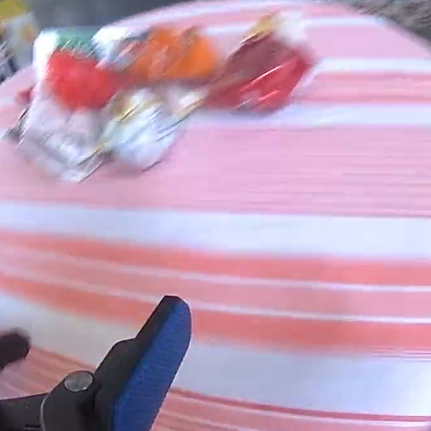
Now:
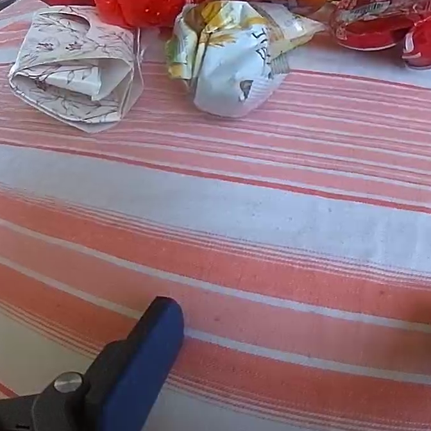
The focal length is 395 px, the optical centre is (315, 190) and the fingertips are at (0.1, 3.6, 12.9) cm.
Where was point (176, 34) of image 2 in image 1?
[104, 119]
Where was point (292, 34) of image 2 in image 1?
[181, 106]
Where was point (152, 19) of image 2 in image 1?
[93, 105]
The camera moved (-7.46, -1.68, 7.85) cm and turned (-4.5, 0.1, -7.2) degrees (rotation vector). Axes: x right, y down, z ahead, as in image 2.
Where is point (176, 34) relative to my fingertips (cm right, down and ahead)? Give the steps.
In image 1: (104, 119)
Lens distortion: too large to triangulate
Estimated depth ≈ 15.5 cm
Right of the camera ≈ -6.1 cm
Down from the camera ≈ -6.8 cm
Offset = (right, down, depth) − fingertips = (-6.1, -6.8, 15.5) − (0.1, 3.6, 12.9) = (-6.2, -10.4, 2.6) cm
Would closing now pinch that exact spot? no
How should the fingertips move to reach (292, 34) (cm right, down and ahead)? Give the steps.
In image 1: (181, 106)
Lens distortion: too large to triangulate
Estimated depth ≈ 18.6 cm
Right of the camera ≈ -1.2 cm
Down from the camera ≈ -7.8 cm
Offset = (right, down, depth) − fingertips = (-1.2, -7.8, 18.6) − (0.1, 3.6, 12.9) = (-1.3, -11.4, 5.7) cm
Would closing now pinch that exact spot? no
